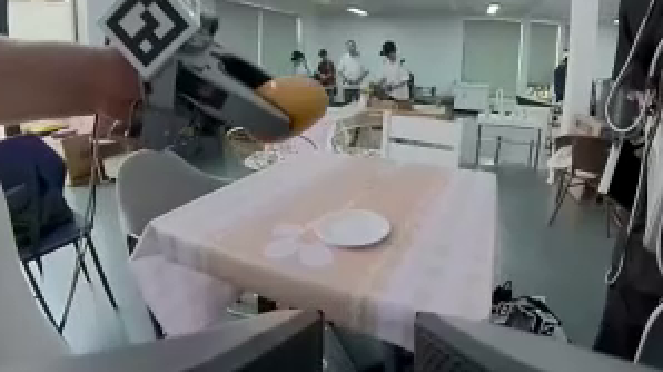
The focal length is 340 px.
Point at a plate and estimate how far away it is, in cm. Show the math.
Location: (352, 226)
Endpoints: (312, 229), (392, 229)
Span in the image = 392 - 312 = 80 px
True span ~ 16.3 cm
Depth = focal length * true span / span in the image = 340 * 16.3 / 80 = 69.3 cm
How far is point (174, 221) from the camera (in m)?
0.672
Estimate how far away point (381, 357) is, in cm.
117.5
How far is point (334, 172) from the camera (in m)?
1.026
